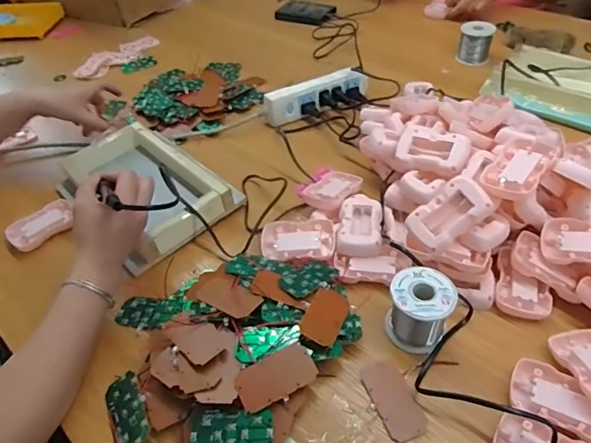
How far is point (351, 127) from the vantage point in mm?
717

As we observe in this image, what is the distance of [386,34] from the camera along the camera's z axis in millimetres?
1058

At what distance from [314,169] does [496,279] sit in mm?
300

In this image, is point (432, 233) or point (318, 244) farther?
point (318, 244)

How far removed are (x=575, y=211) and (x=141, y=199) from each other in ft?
1.581

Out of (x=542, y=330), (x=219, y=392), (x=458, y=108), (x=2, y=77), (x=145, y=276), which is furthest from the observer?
(x=2, y=77)

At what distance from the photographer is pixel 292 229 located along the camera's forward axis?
56.1cm

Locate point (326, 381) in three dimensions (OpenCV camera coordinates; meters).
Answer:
(0.031, 0.159, 0.449)

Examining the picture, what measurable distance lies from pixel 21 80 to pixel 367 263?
0.961m

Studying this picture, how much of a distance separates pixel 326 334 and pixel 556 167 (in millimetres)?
306

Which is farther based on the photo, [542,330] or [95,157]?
[95,157]

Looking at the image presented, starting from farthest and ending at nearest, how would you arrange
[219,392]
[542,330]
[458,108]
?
[458,108], [542,330], [219,392]

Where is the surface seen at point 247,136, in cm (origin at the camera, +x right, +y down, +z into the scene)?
(-8.0, -14.2, 75.6)

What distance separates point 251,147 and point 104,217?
0.316 meters

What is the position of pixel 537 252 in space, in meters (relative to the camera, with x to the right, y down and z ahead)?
(0.266, 0.035, 0.498)

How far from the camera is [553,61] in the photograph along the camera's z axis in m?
0.794

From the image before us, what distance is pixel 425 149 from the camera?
0.574m

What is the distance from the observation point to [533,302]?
48.3 centimetres

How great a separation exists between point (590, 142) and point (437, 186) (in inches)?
10.68

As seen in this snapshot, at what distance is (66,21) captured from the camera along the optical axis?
1.194 meters

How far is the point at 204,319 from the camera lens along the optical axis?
463mm

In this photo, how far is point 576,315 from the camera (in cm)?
48.1

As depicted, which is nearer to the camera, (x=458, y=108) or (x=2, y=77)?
(x=458, y=108)
